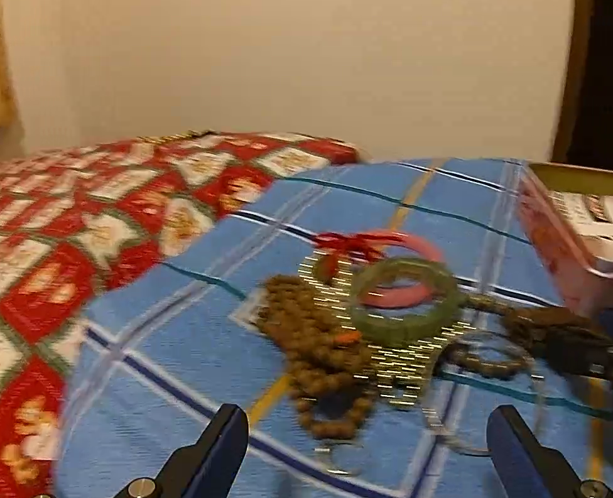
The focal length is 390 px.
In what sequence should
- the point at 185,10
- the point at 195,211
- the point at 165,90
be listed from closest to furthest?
the point at 195,211 → the point at 185,10 → the point at 165,90

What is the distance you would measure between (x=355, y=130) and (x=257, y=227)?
4.011 ft

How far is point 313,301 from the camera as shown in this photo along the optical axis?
0.193m

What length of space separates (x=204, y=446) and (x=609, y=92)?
3.141 metres

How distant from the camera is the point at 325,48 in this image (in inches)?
50.25

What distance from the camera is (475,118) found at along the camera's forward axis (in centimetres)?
121.3

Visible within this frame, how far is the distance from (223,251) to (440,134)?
1.232 meters

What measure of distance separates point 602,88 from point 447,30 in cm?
191.7

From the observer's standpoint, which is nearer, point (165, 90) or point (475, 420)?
point (475, 420)

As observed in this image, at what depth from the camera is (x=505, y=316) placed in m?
0.199

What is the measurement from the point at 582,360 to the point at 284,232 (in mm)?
216

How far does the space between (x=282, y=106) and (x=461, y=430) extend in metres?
1.475

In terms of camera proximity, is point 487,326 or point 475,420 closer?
point 475,420

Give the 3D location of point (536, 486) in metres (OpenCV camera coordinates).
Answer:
(0.049, 0.051, 0.062)

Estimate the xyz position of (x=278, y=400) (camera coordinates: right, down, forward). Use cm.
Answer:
(-1.4, 7.0, 17.0)

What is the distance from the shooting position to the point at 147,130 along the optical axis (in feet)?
5.748

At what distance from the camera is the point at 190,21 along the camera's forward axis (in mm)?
1374

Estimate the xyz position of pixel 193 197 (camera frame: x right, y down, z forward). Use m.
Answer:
(-0.116, -0.054, 0.383)

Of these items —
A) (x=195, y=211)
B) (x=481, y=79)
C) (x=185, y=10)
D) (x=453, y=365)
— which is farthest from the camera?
(x=185, y=10)

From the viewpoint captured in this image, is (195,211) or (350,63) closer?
(195,211)

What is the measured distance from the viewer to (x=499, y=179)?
0.355 metres

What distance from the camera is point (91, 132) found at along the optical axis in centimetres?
189.1

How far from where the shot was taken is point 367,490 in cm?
12.8
